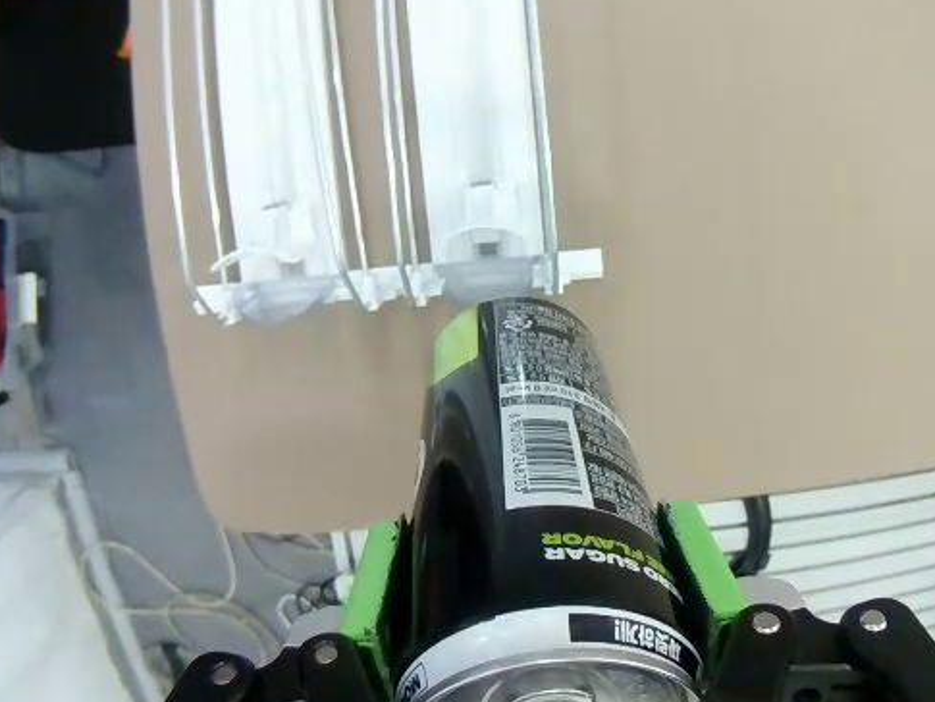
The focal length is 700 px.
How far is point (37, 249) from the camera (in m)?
1.303
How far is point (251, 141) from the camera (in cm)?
38.0
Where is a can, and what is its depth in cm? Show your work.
Location: (536, 434)
Edge pixels: (411, 539), (658, 539)
Size in the image = 658 - 411 = 247 px
Actual size ≈ 4.8 cm
Distance = focal length × actual size / size in the image = 700 × 4.8 / 247 = 13.6 cm
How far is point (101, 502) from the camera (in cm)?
143.7
